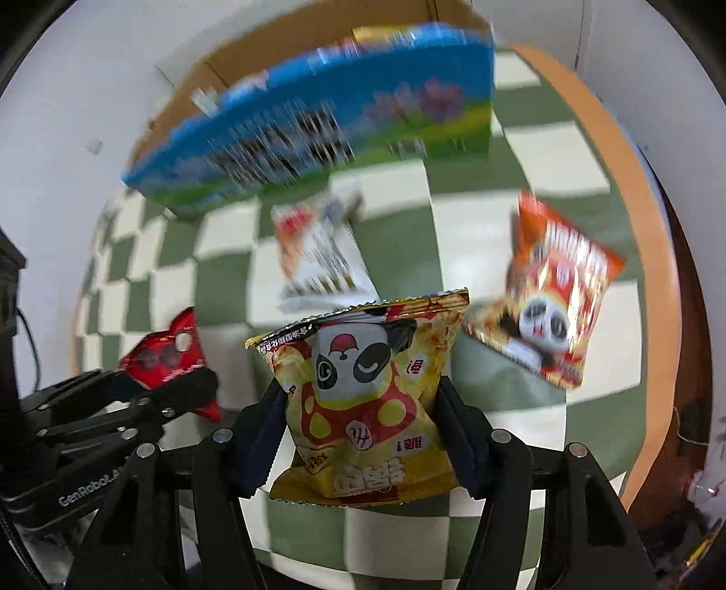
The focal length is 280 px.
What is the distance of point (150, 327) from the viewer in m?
0.27

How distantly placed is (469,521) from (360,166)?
0.981 ft

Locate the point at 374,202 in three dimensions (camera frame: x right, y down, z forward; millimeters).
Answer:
(10, -83, 210)

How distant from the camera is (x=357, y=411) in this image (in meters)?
0.09

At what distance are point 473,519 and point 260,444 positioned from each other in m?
0.17

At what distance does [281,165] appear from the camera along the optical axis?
0.734 feet

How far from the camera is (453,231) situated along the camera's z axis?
7.34 inches

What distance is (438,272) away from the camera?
0.18m

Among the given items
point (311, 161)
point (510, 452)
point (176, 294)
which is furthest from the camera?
point (176, 294)

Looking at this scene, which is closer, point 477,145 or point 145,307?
point 477,145

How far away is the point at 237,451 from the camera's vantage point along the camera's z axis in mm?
70

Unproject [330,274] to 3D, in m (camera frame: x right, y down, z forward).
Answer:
(-0.023, -0.025, 0.206)

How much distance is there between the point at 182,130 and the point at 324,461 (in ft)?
0.83

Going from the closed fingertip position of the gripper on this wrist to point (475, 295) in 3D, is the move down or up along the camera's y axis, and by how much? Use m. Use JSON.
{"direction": "up", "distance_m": 0.045}

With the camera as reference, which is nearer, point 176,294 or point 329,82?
point 329,82

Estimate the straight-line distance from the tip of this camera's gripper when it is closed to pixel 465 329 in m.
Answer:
0.08

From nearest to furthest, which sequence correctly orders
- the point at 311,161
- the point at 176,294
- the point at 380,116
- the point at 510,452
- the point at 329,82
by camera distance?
the point at 510,452 < the point at 329,82 < the point at 380,116 < the point at 311,161 < the point at 176,294

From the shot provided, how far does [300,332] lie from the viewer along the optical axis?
0.10m

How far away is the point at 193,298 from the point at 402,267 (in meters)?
0.21

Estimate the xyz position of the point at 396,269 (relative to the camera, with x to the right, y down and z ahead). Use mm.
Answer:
(24, -27, 194)

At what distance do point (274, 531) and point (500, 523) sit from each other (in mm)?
252

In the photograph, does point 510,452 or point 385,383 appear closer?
point 510,452

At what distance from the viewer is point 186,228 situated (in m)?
0.28

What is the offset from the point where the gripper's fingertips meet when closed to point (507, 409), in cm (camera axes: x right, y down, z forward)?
(9.2, 2.8, 2.4)

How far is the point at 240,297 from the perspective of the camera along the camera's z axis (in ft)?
0.78

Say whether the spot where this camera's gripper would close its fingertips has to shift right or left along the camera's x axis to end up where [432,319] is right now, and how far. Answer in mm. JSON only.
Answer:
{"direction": "right", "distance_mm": 23}

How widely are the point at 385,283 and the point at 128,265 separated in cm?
38.5
